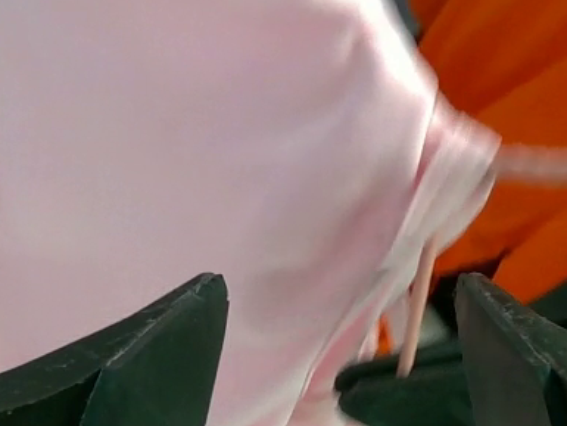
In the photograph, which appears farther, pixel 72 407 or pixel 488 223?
pixel 488 223

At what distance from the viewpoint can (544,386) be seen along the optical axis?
0.077 metres

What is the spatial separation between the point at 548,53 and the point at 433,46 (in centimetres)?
13.9

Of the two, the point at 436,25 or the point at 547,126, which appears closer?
the point at 547,126

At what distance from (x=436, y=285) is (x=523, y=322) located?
47.2 cm

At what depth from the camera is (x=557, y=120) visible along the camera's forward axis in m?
0.414

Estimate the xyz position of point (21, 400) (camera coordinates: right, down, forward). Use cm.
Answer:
(-3.1, 2.2, 7.3)

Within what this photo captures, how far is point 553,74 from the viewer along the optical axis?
0.423m

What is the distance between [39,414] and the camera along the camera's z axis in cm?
6.9

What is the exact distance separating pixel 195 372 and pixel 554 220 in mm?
373

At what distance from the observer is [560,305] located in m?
0.207

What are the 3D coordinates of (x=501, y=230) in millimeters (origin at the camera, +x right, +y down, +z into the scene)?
(183, 15, 464)

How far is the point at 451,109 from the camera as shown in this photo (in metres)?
0.570

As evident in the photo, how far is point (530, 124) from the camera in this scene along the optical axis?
1.446 feet

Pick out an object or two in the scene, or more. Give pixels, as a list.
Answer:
- hanger rod (410, 316)
- shirt (108, 124)

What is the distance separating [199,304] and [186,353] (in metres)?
0.013

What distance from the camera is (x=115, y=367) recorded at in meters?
0.089
